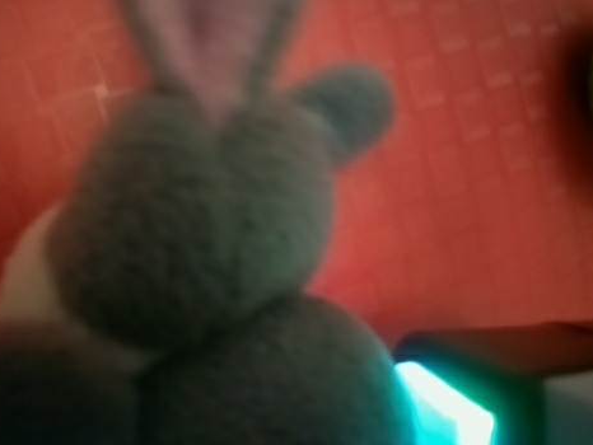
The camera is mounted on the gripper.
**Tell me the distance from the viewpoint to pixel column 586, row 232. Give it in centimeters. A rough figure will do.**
Close to 9 centimeters.

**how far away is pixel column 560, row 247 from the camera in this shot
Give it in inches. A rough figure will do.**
About 4 inches from the camera.

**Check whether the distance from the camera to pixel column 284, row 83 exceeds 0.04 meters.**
Yes

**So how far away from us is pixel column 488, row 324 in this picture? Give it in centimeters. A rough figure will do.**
9 centimeters or so.

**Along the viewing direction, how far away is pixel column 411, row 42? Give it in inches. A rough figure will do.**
Roughly 3 inches.

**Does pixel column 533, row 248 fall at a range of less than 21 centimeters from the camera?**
Yes

